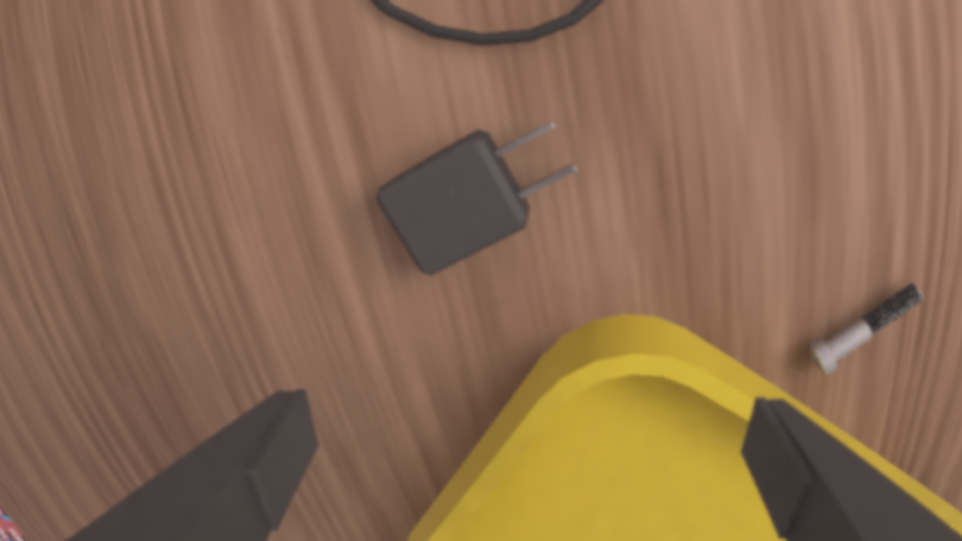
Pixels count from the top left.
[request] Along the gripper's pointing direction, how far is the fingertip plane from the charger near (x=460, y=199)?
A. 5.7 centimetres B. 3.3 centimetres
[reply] A
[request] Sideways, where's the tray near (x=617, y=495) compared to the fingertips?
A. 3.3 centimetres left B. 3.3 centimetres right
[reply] B
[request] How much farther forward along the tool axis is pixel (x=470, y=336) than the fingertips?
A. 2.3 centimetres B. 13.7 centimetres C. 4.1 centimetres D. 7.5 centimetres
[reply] D
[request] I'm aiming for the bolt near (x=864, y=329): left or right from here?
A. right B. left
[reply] A
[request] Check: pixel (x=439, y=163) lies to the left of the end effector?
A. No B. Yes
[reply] B
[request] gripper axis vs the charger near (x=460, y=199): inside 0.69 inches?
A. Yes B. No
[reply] B
